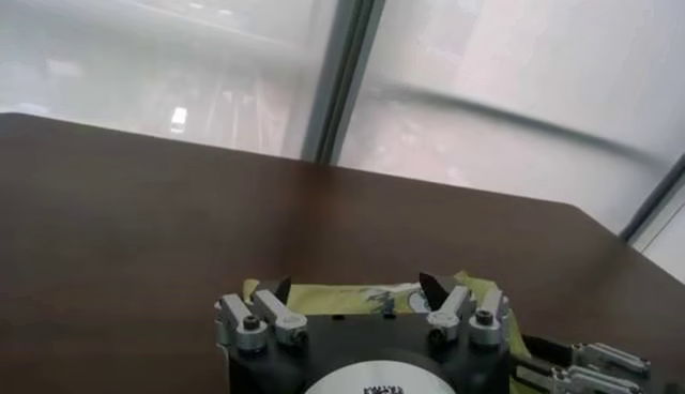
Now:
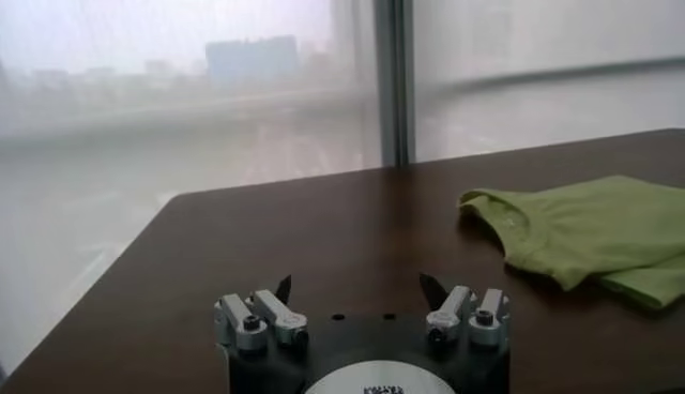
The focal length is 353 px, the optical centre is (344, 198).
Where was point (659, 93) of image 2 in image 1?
[580, 165]
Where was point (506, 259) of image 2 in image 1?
hidden
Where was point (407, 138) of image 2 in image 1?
[340, 132]
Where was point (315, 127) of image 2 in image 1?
[237, 86]
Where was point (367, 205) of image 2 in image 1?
[263, 217]
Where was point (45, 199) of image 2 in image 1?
out of view
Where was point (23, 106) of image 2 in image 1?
out of view
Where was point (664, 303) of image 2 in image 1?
out of view
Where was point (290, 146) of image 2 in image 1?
[201, 97]
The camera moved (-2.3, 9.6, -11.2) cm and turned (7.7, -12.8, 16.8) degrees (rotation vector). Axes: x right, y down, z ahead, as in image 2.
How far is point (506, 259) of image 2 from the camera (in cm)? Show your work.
In image 1: hidden, so can't triangulate
Estimated depth ~ 42.0 cm
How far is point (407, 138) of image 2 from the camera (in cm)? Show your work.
In image 1: (340, 132)
Lens distortion: small
Without the rotation = (340, 132) rotated by (-7.7, 12.8, -16.8) degrees = (406, 171)
Disparity in y = 171 - 138 = 33 px
Pixels from centre = 171 - 198 = -27 px
Depth = (focal length * move down - pixels from centre * move ahead) / disparity = (353 * 9.6 - (-27) * (-11.2)) / 33 = (3388.8 - 302.4) / 33 = 3086.4 / 33 = 93.5 cm
